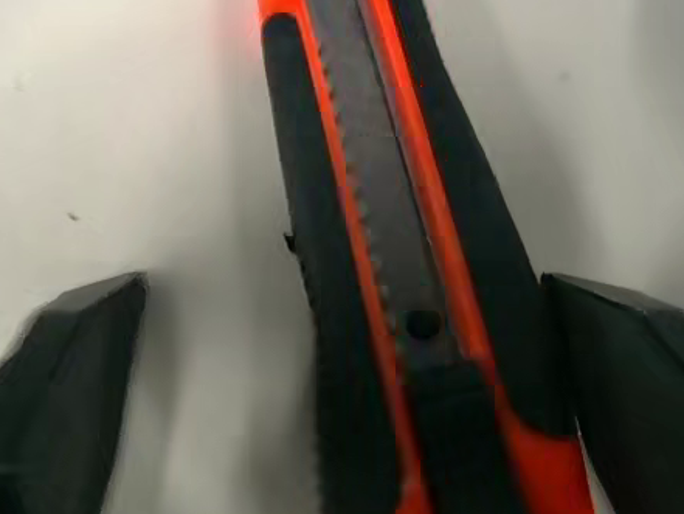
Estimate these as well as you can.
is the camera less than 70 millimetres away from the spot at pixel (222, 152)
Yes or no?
no
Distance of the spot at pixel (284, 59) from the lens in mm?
98 millimetres
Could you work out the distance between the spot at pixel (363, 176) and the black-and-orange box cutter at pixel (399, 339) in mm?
25 millimetres
